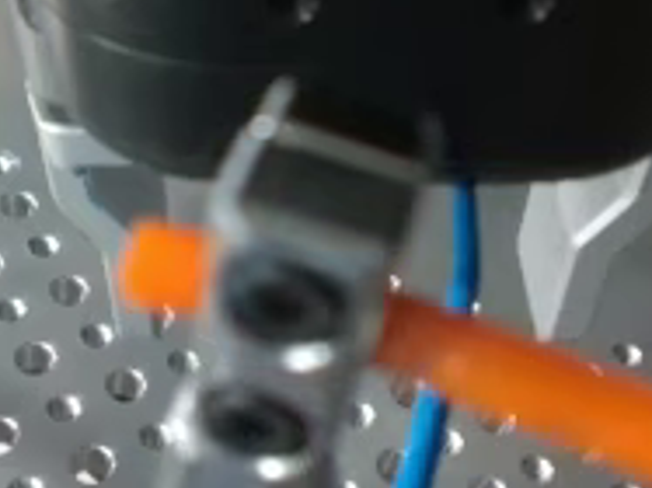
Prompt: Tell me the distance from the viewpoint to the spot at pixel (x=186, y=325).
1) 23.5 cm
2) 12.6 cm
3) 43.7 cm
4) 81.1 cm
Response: 1

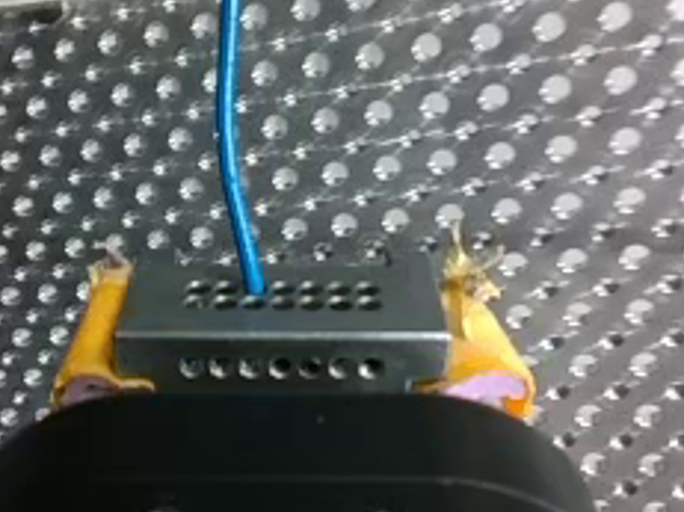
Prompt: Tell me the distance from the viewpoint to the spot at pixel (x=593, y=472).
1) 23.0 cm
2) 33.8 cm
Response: 2

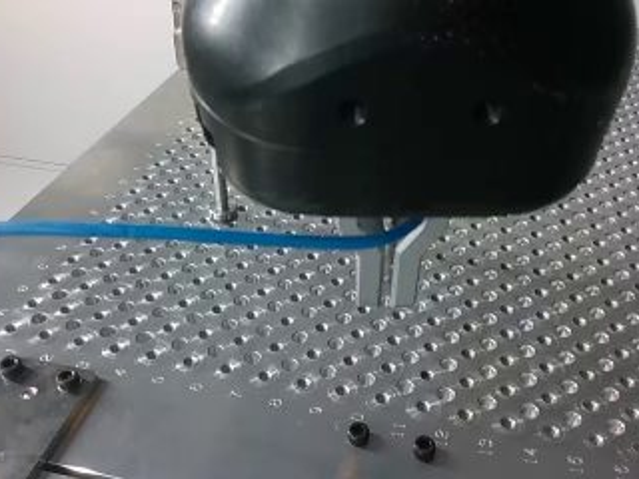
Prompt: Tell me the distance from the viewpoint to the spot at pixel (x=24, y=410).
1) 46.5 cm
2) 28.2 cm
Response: 2

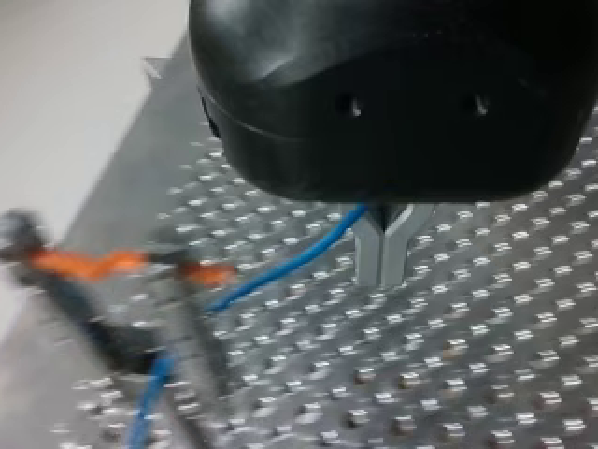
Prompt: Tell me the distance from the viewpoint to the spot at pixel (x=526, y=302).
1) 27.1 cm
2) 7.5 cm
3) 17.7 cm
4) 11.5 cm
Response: 1

